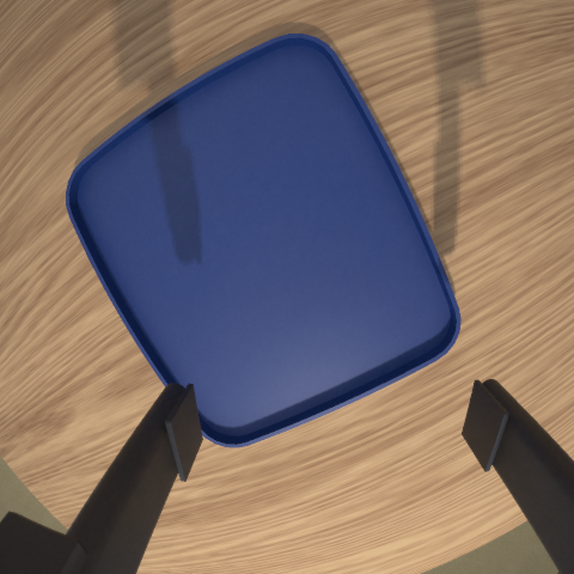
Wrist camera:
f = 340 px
> In gripper-forward terms, how far away is the tray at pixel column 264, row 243 from the tips?
5.3cm
> Are my finger tips less than 7cm off from the spot at pixel column 433, row 43?
no
> From the fingertips, how far forward (along the gripper axis) is the spot at pixel column 264, row 318?
5.3cm
